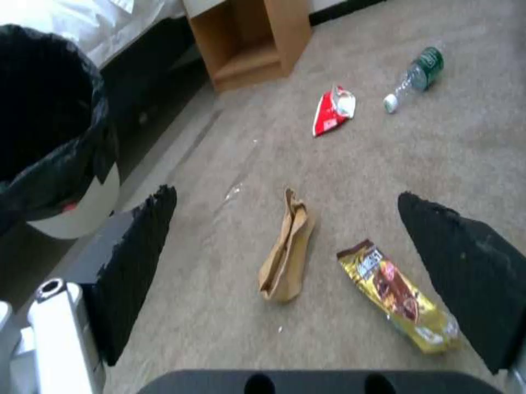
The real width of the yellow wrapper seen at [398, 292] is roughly 0.061 meters.
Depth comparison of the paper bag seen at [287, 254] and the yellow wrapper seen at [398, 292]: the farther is the paper bag.
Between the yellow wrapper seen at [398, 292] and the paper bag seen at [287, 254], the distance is 0.178 meters.
